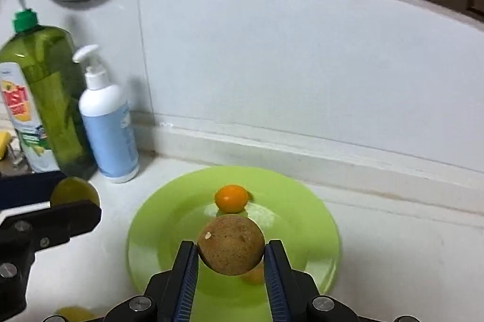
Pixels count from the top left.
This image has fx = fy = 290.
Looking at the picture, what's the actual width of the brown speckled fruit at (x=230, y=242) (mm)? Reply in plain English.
That'd be about 27 millimeters.
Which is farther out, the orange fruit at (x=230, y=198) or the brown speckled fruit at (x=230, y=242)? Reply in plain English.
The orange fruit sits farther back.
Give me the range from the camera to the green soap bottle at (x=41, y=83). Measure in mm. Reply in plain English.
Depth: 275 millimeters.
